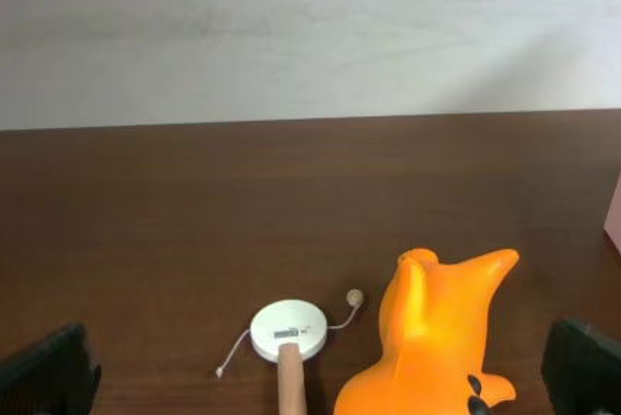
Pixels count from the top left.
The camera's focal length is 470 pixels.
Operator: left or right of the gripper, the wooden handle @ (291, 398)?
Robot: Left, no doubt.
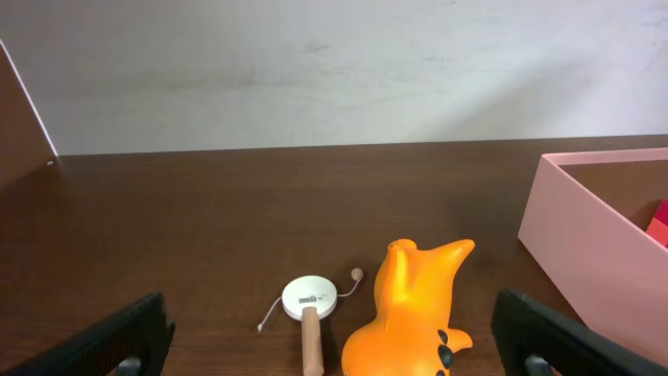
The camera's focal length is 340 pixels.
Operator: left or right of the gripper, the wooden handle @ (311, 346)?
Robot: Left, no doubt.
